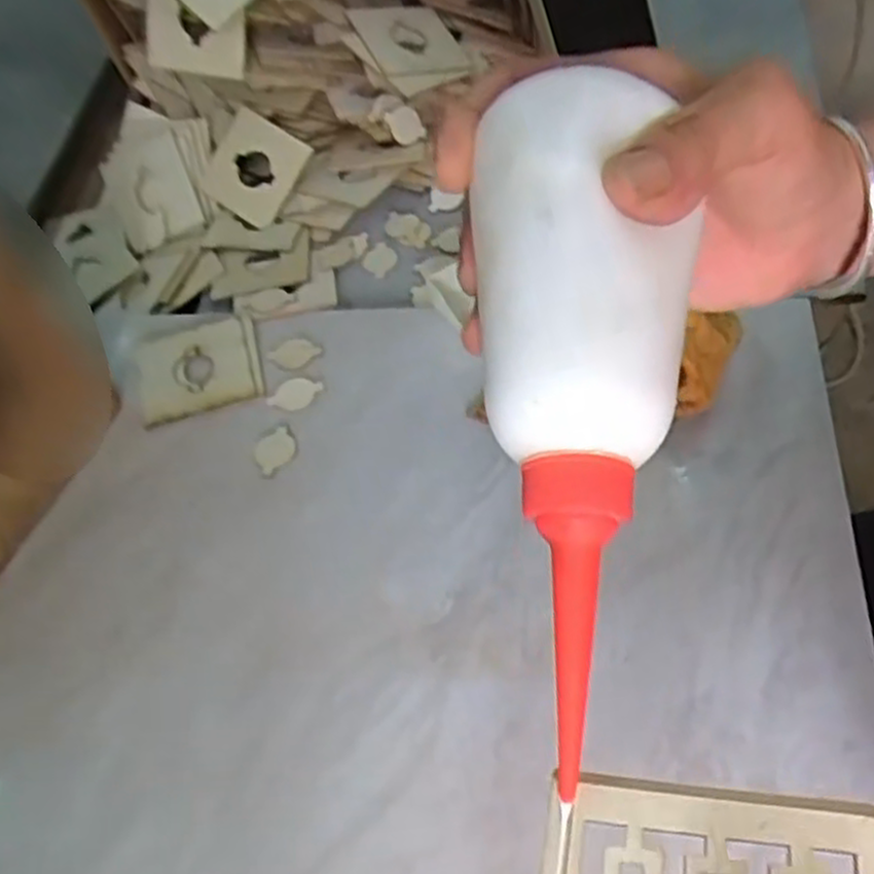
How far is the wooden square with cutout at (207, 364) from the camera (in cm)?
47.0
